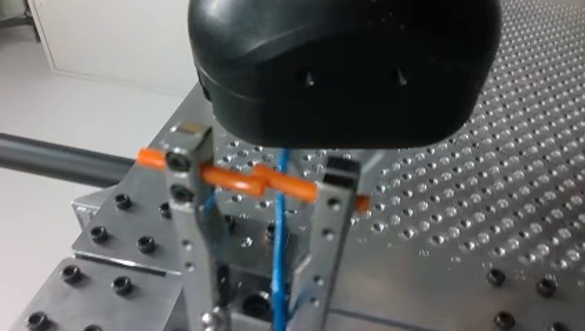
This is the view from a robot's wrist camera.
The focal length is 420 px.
The nearer to the camera, of point x=438, y=164 and the thin orange rod near x=242, y=181, is the thin orange rod near x=242, y=181.
Point x=181, y=105 is at a depth of 37 centimetres.
Point x=556, y=84 sits 47 centimetres from the camera.
From the viewpoint of this photo, point x=35, y=99 is 153 centimetres away.
The estimated depth of point x=438, y=211 from the camera is 30 centimetres.
The estimated distance from the thin orange rod near x=242, y=181 to point x=438, y=164 is 30 centimetres.
